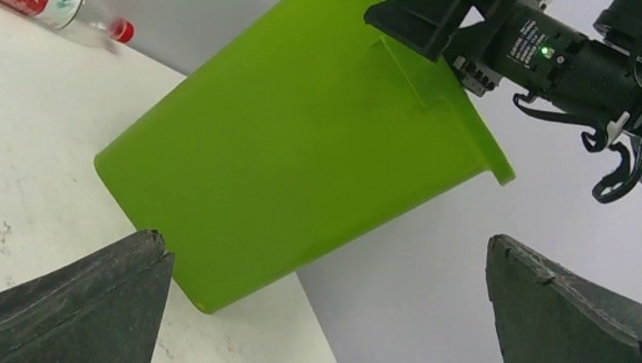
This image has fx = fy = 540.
What depth would a depth sensor at the camera report for pixel (80, 349)?
=> 10.2 centimetres
From the camera, how far is pixel (387, 145)?
=> 51.8 centimetres
What is the depth value of pixel (439, 46)?
=> 41.0 centimetres
How far is pixel (439, 46) to pixel (387, 145)?
=> 13.1 centimetres
Is pixel (598, 263) nearer to the point the photo was taken from than pixel (315, 131)? True or false?
=> false
Kindly provide the distance between pixel (80, 349) and pixel (598, 263).
=> 82.6 centimetres
dist pixel (315, 131) to pixel (45, 347)?
=> 45.3 centimetres
